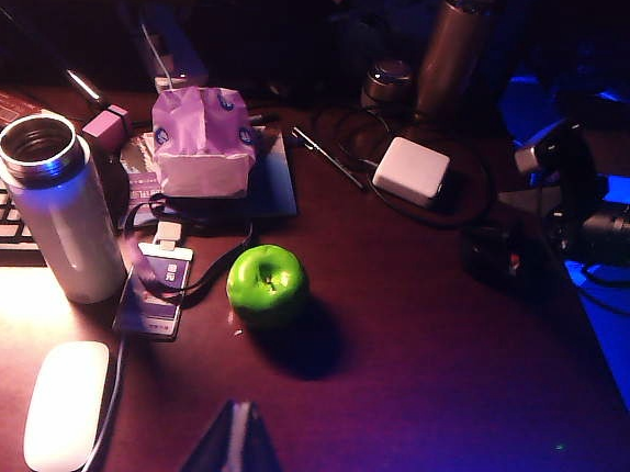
Set the gripper width for the glossy round green apple: how wide is it?
Answer:
76 millimeters
Report the depth value at the white mouse.
Answer:
436 millimeters
Pick the farther one: the uncapped white thermos or the glossy round green apple.
Answer:
the glossy round green apple
What distance separates the uncapped white thermos near (60, 210) from the glossy round green apple near (269, 282)?
Answer:
192 millimeters
